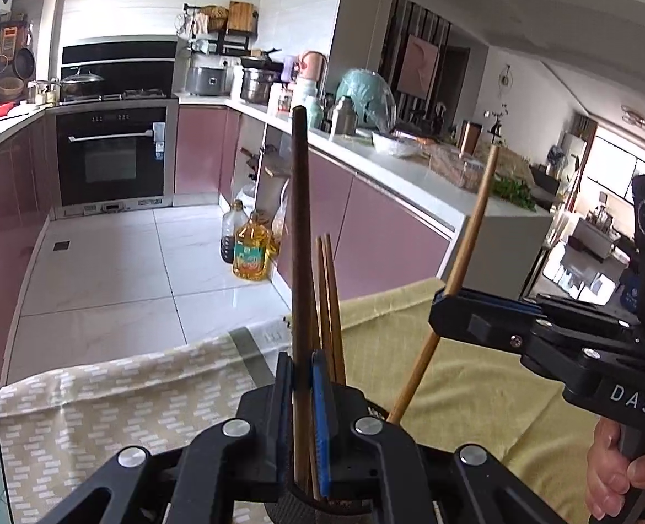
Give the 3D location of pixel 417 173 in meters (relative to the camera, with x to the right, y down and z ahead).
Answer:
(0.286, -0.267, 0.973)

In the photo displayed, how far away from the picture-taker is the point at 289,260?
1.602 meters

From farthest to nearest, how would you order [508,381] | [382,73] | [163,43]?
[382,73] > [163,43] > [508,381]

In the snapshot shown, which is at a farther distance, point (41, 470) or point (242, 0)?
point (242, 0)

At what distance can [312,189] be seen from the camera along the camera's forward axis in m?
1.272

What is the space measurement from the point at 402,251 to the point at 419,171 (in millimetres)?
279

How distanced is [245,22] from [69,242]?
211.9cm

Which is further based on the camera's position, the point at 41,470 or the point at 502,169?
the point at 502,169

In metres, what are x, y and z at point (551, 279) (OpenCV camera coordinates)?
(2.923, 0.187, 3.615)

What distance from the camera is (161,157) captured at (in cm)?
203.7

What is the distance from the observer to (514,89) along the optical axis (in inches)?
159.60

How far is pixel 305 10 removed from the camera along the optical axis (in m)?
1.677

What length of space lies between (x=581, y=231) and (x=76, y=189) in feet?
18.175

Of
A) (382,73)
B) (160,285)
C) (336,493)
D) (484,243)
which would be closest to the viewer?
(336,493)

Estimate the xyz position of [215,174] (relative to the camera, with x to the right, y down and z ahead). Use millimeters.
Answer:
(-771, -643, 2345)

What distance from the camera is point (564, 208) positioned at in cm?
513.4

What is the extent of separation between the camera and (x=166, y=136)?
1.977 meters

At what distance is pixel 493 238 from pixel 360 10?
1.493 m

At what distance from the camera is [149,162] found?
201.1 cm

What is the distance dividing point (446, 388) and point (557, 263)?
4471 mm

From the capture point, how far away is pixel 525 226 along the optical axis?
908mm

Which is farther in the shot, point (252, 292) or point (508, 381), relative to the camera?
point (252, 292)

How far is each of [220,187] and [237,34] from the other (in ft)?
4.271
